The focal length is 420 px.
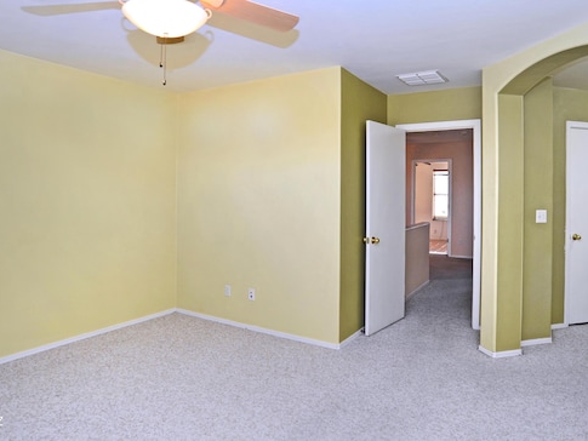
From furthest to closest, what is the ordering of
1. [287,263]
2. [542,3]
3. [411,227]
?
1. [411,227]
2. [287,263]
3. [542,3]

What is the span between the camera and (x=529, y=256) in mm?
3721

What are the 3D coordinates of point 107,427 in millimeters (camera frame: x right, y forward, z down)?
(-1058, 2397, 1172)

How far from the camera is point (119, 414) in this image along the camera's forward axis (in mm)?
2528

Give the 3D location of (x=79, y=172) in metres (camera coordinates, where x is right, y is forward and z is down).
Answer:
(-1.93, 3.81, -0.43)

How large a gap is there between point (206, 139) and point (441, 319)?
3.18 metres

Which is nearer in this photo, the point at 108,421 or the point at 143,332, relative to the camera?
the point at 108,421

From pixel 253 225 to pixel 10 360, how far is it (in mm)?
2265

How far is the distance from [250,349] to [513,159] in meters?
2.71

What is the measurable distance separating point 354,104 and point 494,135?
1.22 m

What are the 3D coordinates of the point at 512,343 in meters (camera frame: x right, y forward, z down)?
(1.81, 3.44, 1.02)

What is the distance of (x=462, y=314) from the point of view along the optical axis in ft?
15.4

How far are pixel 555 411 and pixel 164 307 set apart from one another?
3.70 metres

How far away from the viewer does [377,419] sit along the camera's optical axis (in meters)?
2.46

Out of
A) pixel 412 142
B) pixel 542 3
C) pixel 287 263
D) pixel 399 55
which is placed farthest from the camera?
pixel 412 142

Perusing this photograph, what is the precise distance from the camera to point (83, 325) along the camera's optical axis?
3.87 m

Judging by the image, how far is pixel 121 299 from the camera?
421cm

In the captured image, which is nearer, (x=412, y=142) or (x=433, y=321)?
(x=433, y=321)

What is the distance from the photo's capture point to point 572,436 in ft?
7.49

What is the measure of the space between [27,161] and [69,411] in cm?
201

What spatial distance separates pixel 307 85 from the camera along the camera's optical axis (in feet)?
12.3

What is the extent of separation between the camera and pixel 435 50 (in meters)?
3.12

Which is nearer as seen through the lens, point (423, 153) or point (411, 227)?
point (411, 227)
